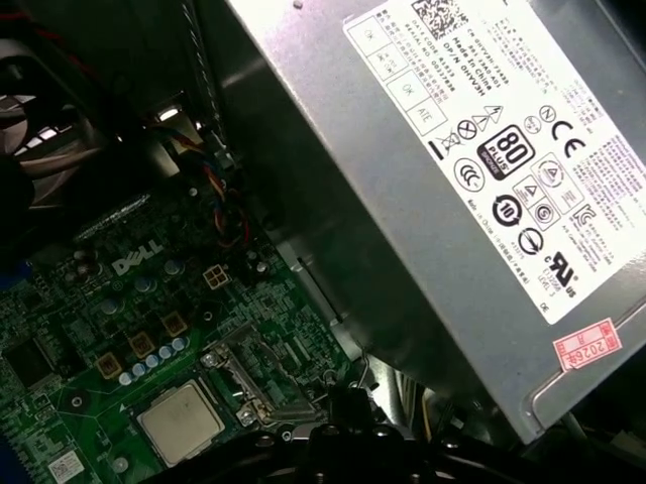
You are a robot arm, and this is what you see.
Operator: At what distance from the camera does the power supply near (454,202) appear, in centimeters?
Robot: Close to 8.4 centimeters.
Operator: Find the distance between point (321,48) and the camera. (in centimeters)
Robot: Roughly 8.4 centimeters.
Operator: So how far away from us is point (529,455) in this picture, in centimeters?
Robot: Point (529,455) sits about 22.7 centimeters away.
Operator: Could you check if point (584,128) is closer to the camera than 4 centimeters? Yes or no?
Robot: no
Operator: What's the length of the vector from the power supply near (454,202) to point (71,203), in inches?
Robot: 5.6 inches
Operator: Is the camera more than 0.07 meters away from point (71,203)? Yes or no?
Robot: yes
